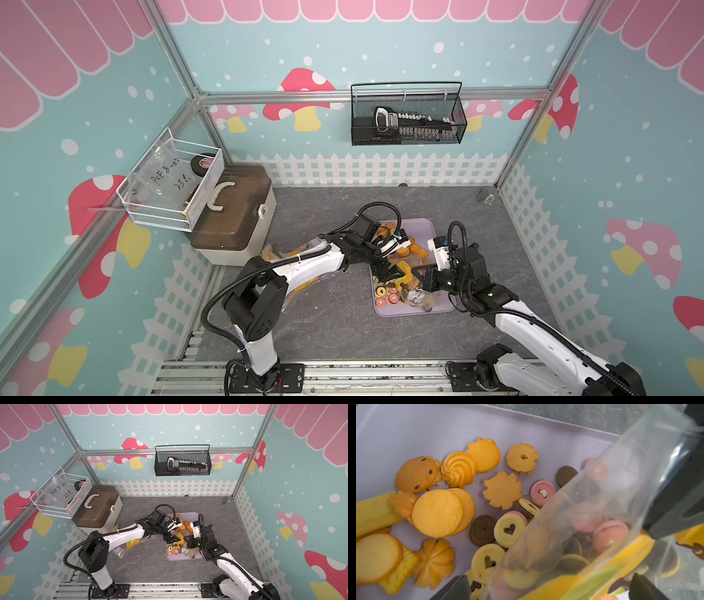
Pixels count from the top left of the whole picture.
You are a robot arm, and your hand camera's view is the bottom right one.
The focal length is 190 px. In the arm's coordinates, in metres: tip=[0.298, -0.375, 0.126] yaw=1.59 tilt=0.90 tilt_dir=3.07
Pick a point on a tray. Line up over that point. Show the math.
Tray: at (396, 416)
Spot straight below the gripper: (537, 579)
Gap right in the picture ≈ -0.189 m
Gap up in the picture ≈ 0.180 m
Picture right, in the arm's axes = (cos(yaw), sin(yaw)) = (cos(1.59), sin(1.59)) = (-0.019, 1.000)
Picture up, in the arm's axes = (-sin(yaw), cos(yaw)) = (-1.000, -0.019)
Move = gap right × picture right + gap up × picture up = -0.189 × (-0.019, 1.000) + 0.180 × (-1.000, -0.019) = (-0.176, -0.192) m
Goal = tip + move = (0.298, -0.375) + (-0.176, -0.192) = (0.122, -0.567) m
Length of the move = √((-0.176)² + (-0.192)²) = 0.260 m
Lined up before moving (within 0.02 m)? 0.260 ≥ 0.02, so no
